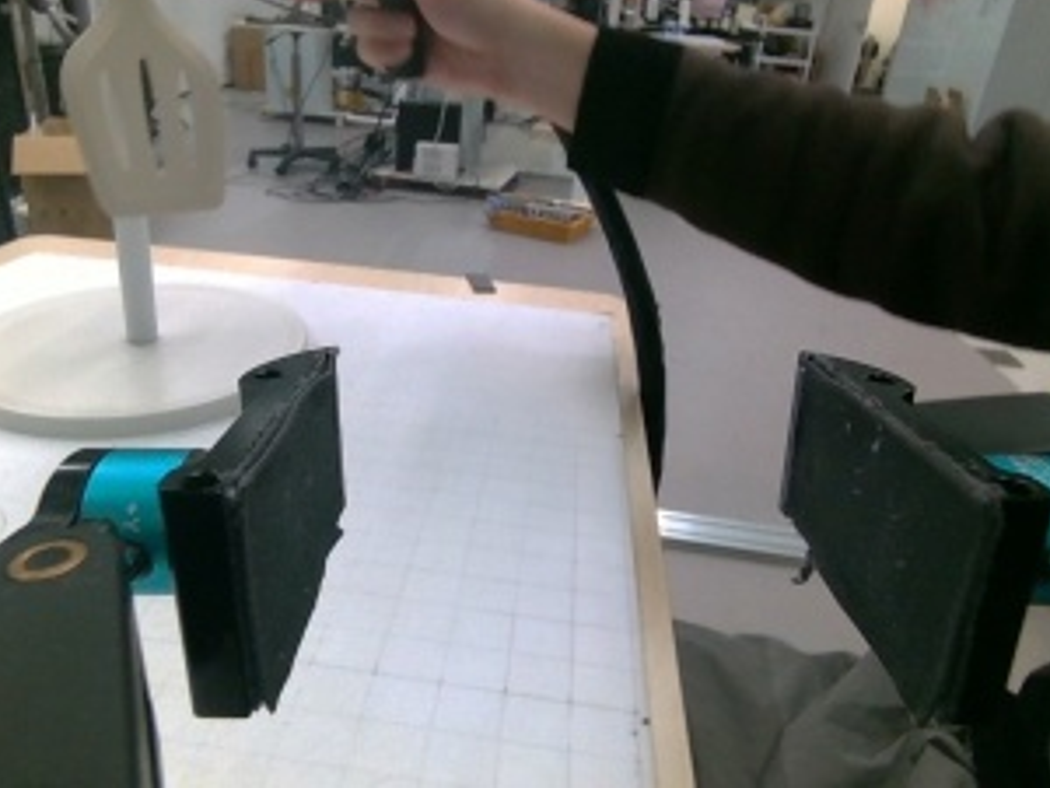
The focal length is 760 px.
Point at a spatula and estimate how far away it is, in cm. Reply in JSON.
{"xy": [141, 96], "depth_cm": 41.0}
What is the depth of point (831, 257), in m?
0.375
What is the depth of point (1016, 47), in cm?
467.3
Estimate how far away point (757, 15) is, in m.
5.286
